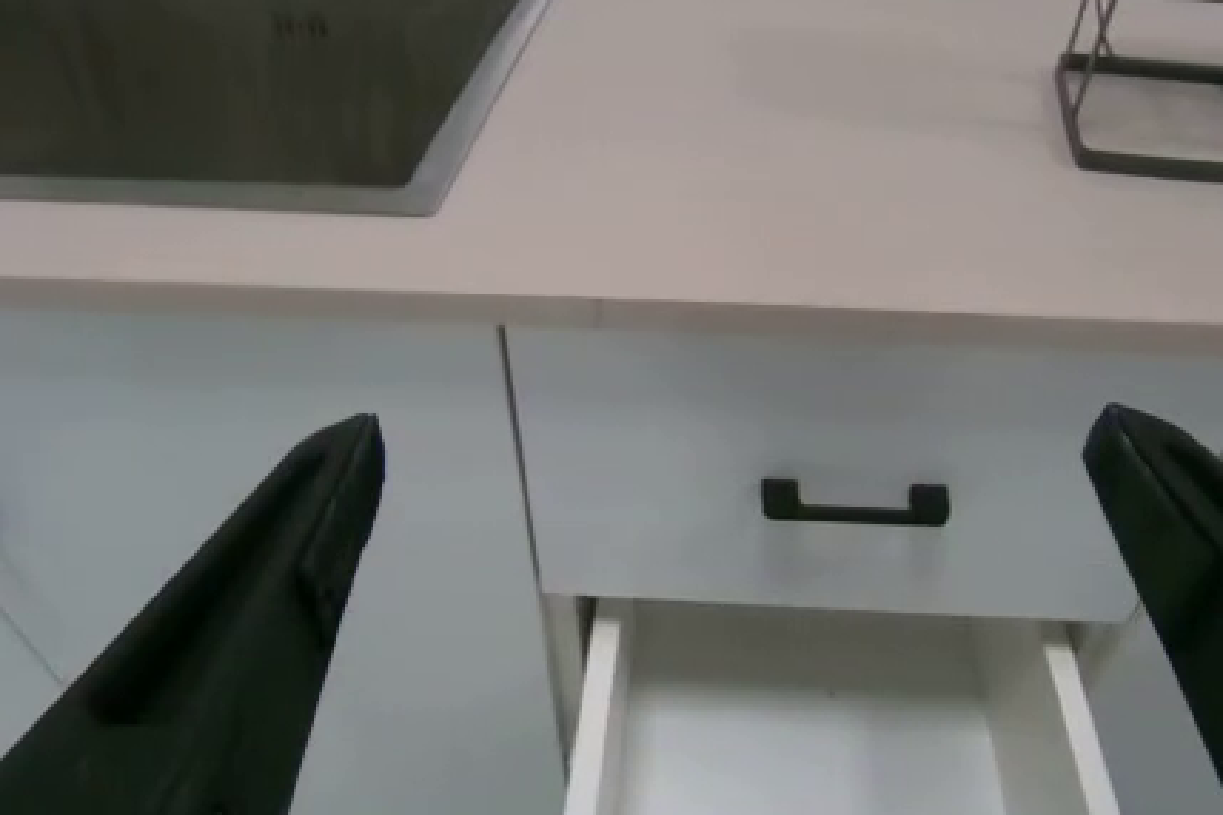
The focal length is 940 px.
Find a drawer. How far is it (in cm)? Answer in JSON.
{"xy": [839, 802], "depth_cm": 69.4}
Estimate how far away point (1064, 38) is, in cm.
68.6
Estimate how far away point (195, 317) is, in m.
0.458
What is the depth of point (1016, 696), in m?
0.677
